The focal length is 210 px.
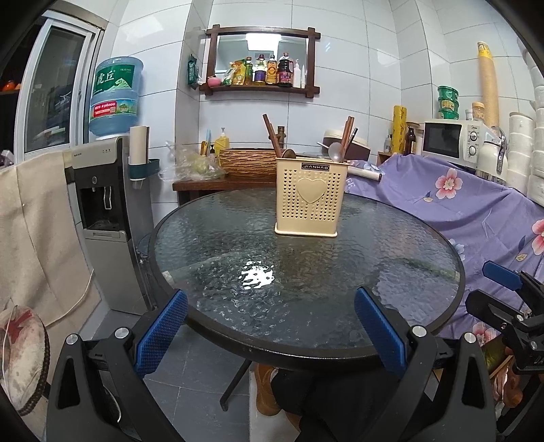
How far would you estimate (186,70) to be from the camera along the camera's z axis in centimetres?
81.7

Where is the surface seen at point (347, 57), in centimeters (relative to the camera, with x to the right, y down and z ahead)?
(54.5, -123.3, 104.8)

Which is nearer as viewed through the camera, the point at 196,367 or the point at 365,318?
the point at 365,318

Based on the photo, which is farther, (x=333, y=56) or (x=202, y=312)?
(x=333, y=56)

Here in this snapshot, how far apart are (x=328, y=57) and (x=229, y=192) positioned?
1241 mm

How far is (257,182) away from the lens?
94.2cm

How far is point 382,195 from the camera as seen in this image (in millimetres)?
875

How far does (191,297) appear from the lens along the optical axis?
0.822 feet

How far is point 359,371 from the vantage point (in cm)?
17.4

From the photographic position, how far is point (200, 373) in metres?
0.714

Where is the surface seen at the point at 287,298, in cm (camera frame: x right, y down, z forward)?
(2.0, 9.0, 26.1)

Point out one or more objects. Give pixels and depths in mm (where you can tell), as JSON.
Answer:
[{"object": "cream plastic utensil holder", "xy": [310, 200], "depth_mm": 402}, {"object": "water dispenser", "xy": [108, 204]}, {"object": "wooden spoon", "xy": [288, 153]}, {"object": "microwave", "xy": [449, 139]}, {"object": "round glass table", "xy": [218, 244]}, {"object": "basket", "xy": [248, 163], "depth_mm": 943}]

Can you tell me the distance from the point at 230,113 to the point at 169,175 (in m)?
0.620

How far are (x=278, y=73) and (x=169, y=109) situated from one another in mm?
691

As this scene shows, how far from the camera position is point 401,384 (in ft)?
0.132

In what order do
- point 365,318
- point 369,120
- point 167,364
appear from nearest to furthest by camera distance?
1. point 365,318
2. point 167,364
3. point 369,120

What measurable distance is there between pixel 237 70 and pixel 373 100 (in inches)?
38.46

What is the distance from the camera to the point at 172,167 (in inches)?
35.63
